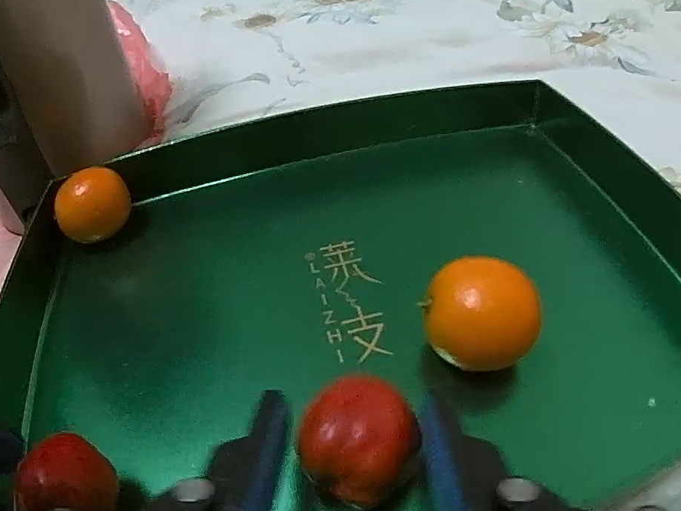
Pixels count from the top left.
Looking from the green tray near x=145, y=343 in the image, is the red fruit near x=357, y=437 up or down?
Down
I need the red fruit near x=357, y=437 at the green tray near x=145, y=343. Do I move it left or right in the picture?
Left
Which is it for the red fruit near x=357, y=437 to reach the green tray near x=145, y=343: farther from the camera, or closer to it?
Farther
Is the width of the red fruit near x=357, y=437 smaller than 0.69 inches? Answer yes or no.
No
